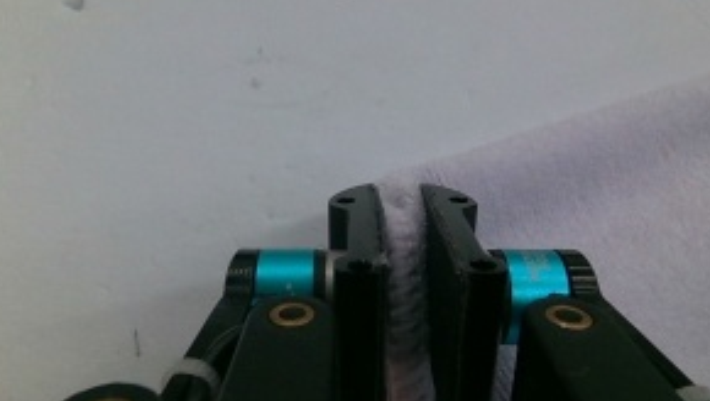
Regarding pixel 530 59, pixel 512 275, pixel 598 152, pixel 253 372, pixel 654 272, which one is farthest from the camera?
pixel 530 59

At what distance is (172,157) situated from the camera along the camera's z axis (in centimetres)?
12.2

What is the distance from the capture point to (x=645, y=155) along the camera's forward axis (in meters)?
0.127

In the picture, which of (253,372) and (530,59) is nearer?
(253,372)

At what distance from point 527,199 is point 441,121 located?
3.5cm

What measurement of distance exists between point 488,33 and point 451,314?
10.7 cm

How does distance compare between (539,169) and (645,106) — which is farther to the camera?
(645,106)

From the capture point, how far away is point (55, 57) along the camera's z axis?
134 millimetres

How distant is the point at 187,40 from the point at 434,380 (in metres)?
0.109

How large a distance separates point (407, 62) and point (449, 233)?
0.249ft

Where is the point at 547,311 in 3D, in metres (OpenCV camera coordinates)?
(0.026, 0.015, 0.072)

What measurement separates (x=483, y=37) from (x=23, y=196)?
0.128 meters

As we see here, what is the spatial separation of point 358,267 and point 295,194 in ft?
0.151

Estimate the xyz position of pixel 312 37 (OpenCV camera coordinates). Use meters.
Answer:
(-0.012, -0.046, 0.149)

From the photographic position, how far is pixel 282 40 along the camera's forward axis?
0.483ft

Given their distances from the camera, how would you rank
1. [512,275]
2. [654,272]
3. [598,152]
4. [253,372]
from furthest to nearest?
[598,152] → [654,272] → [512,275] → [253,372]

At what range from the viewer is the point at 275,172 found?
0.403ft

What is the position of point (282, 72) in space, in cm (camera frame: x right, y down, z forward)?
(-1.9, -3.4, 14.1)

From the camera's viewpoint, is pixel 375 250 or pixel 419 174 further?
pixel 419 174

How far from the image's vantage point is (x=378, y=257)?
79 mm

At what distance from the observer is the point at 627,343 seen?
0.213ft

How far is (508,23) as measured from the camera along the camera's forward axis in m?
0.163

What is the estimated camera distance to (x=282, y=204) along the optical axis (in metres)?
0.118
